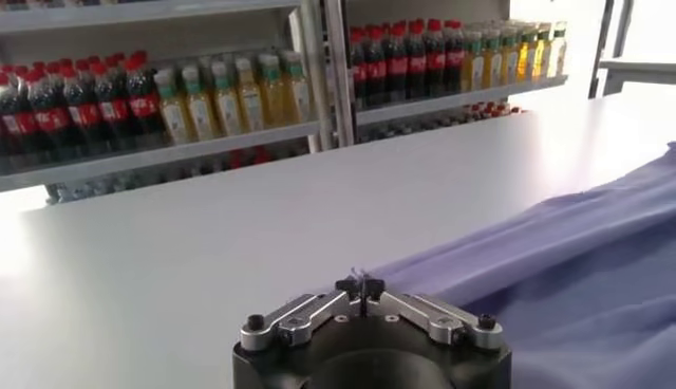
What's the camera's distance to point (389, 21)?
[A] 1356 mm
[B] 892 mm
A
What distance is point (235, 40) from the camera at?
[A] 1230 mm
[B] 602 mm
A
How far does point (243, 40) lie from the point of view of this shot?
[A] 2199 mm
[B] 1238 mm
B
Depth check: which is nearer the camera, point (110, 224) or point (423, 26)?
[A] point (423, 26)
[B] point (110, 224)
B
Can you tell how far point (131, 39) is from the camera?
[A] 4737 mm
[B] 556 mm
[C] 2319 mm
[D] 1135 mm
D
How far into the scene is point (248, 133), counting from the camera?
[A] 2135 mm
[B] 1005 mm
[C] 4533 mm
[D] 474 mm
B
